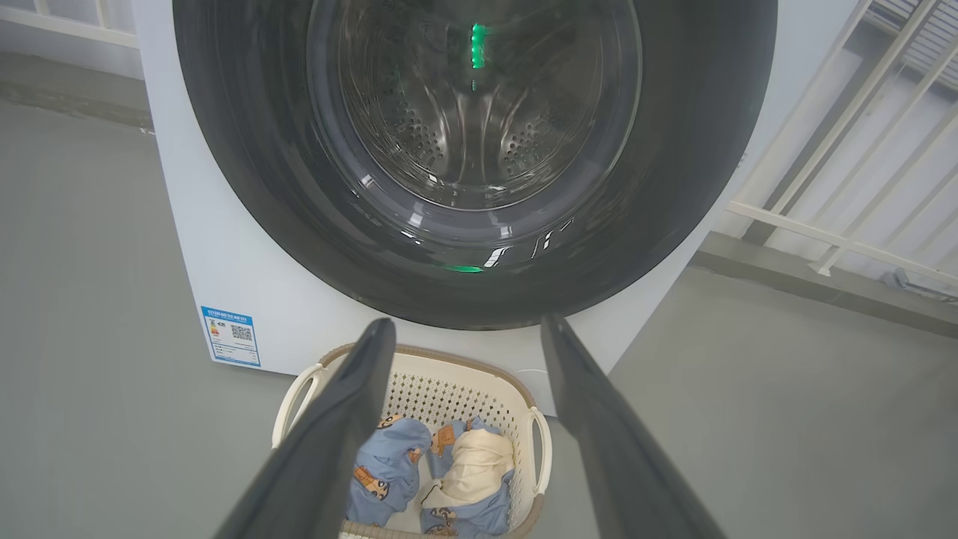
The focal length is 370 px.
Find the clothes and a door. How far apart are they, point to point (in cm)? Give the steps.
Clothes: at (389, 467), depth ≈ 41.3 cm
Door: at (299, 224), depth ≈ 36.7 cm
Offset across the image ≈ 27.8 cm
Depth offset = 41.3 - 36.7 = 4.6 cm
Total distance = √(offset across the image² + depth offset²) = √(27.8² + 4.6²) = 28.2 cm
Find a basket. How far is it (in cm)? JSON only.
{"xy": [419, 362], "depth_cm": 51.2}
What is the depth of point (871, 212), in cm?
119.2
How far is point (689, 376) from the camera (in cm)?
78.9
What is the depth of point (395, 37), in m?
0.33
